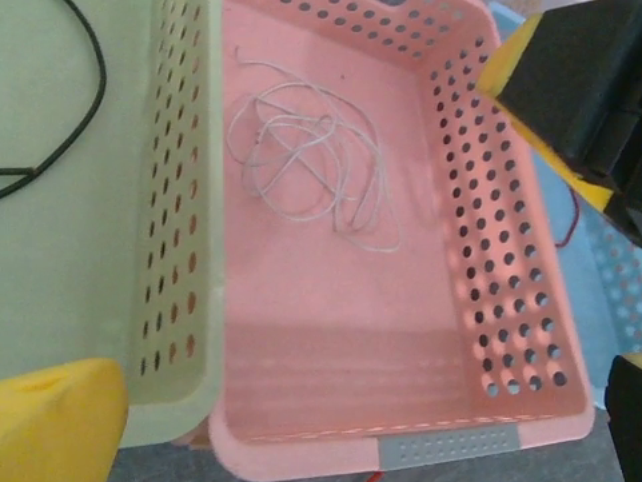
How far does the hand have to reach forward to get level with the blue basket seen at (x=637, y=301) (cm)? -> 30.5 centimetres.
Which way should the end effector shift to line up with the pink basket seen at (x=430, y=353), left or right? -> My answer: right.
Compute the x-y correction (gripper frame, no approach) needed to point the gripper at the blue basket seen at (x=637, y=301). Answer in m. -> The sideways and vertical offset from the gripper's axis to the blue basket seen at (x=637, y=301) is 0.241 metres to the right and 0.217 metres down.
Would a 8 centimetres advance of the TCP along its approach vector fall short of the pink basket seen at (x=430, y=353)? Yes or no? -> Yes
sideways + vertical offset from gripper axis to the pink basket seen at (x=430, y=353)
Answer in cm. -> The gripper should go 4.2 centimetres to the right and 16.5 centimetres down.
